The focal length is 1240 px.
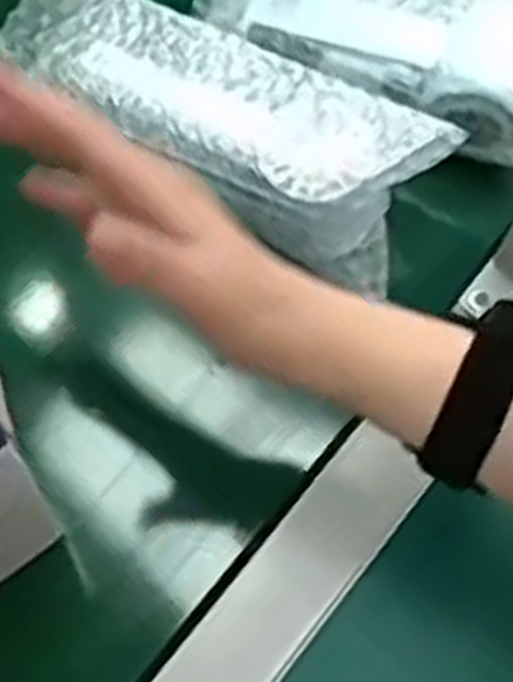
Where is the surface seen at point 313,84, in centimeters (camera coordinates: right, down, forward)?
(2.6, -11.7, 56.2)

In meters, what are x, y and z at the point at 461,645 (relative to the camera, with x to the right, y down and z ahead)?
(0.099, 0.146, 0.604)

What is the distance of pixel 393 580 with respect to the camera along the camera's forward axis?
0.620 metres

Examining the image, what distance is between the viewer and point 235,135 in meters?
0.563

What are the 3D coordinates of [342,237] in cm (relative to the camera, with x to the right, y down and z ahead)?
(4.0, -4.8, 56.6)

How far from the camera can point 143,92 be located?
1.854 ft

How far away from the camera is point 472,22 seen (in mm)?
588

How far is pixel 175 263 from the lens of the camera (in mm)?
400

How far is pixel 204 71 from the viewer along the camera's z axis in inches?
22.30

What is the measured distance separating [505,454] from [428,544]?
7.30 inches

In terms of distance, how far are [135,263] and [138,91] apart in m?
0.199

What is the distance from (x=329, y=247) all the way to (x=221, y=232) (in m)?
0.145

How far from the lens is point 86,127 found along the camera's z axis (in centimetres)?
42.0

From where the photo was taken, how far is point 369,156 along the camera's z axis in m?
0.555

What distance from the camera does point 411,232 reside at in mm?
686
